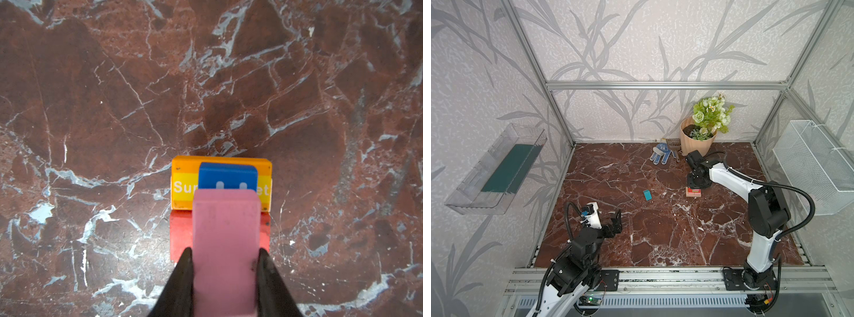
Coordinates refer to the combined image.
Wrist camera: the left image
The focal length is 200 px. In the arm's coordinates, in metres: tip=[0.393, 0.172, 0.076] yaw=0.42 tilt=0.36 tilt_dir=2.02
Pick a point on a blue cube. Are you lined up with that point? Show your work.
Blue cube: pixel (227, 174)
Where the gripper would land: (220, 257)
Error right in the picture ≈ 0.004 m
Error up in the picture ≈ 0.036 m
Picture right, in the arm's axes = (cos(yaw), sin(yaw)) = (cos(0.42), sin(0.42)) = (0.913, 0.408)
Picture up, in the arm's axes = (-sin(yaw), cos(yaw)) = (-0.408, 0.913)
Move = error right · picture right + error up · picture up = 0.004 · (0.913, 0.408) + 0.036 · (-0.408, 0.913) = (-0.011, 0.035) m
Goal = tip + move = (0.393, 0.172) + (-0.011, 0.035) = (0.382, 0.207) m
Distance to move = √((-0.011)² + 0.035²) = 0.037 m
Lined up (within 0.02 m)? 0.037 ≥ 0.02, so no
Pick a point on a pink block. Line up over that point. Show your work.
Pink block: pixel (226, 225)
Where the gripper would land: (220, 257)
Error right in the picture ≈ 0.003 m
Error up in the picture ≈ 0.021 m
Picture right, in the arm's axes = (cos(yaw), sin(yaw)) = (cos(0.42), sin(0.42)) = (0.913, 0.408)
Picture up, in the arm's axes = (-sin(yaw), cos(yaw)) = (-0.408, 0.913)
Move = error right · picture right + error up · picture up = 0.003 · (0.913, 0.408) + 0.021 · (-0.408, 0.913) = (-0.006, 0.020) m
Goal = tip + move = (0.393, 0.172) + (-0.006, 0.020) = (0.387, 0.192) m
Distance to move = √((-0.006)² + 0.020²) = 0.021 m
Already lined up (within 0.02 m)? 0.021 ≥ 0.02, so no
